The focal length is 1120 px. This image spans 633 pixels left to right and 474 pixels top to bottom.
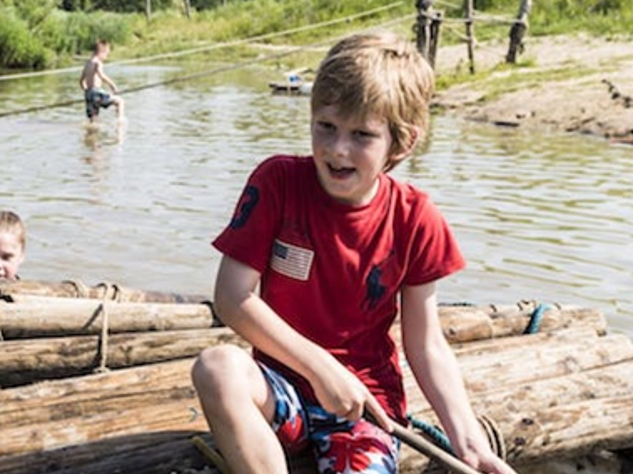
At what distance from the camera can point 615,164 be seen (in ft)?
40.5

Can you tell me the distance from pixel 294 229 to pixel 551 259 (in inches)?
194

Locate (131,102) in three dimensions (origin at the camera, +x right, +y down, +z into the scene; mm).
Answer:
(-3557, -2578, 21388)

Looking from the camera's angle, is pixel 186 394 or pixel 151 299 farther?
pixel 151 299

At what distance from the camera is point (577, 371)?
172 inches

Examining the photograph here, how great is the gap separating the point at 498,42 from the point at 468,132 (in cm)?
936

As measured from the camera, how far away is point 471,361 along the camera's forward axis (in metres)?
4.26

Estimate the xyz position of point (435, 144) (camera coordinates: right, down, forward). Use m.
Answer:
(1.50, -1.18, 14.26)

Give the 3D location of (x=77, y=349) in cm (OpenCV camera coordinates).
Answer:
(-98, 46, 455)

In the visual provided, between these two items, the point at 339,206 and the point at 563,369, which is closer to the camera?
the point at 339,206

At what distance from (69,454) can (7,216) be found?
2.37 metres

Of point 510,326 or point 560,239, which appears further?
point 560,239

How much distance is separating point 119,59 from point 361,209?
34.5m

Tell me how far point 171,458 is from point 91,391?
0.71m

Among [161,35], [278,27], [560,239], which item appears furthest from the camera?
[161,35]

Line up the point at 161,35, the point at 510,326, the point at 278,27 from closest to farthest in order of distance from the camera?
1. the point at 510,326
2. the point at 278,27
3. the point at 161,35

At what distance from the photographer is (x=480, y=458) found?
3.24 meters

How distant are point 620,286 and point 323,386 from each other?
14.8 ft

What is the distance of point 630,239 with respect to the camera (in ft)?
28.0

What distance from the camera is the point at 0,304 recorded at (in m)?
4.78

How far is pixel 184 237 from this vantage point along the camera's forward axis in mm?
8462

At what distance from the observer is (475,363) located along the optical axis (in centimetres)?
425

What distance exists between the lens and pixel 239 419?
3.07 m
